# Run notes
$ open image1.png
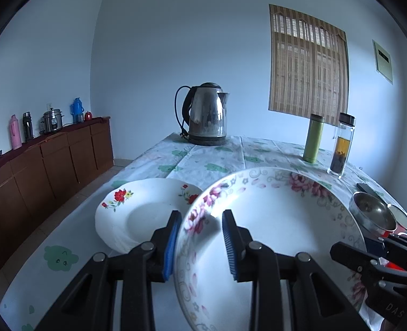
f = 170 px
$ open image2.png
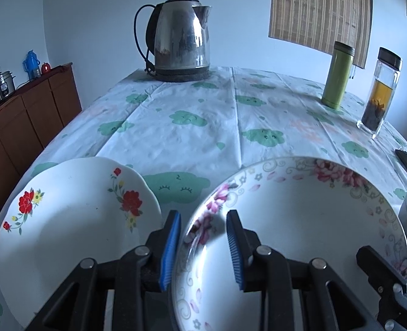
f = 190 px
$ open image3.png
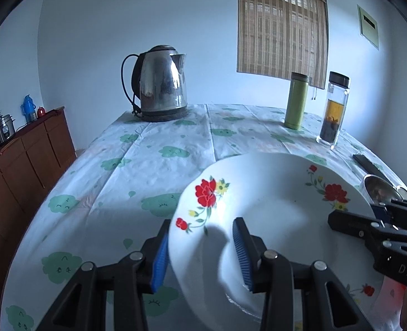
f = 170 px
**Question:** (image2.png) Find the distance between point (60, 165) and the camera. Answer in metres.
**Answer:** Approx. 0.16 m

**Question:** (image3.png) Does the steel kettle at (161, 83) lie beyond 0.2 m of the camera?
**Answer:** Yep

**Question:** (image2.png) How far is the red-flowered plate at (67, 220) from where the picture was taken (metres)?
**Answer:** Approx. 0.14 m

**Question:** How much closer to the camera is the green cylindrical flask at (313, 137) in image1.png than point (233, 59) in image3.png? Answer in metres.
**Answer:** 0.98 m

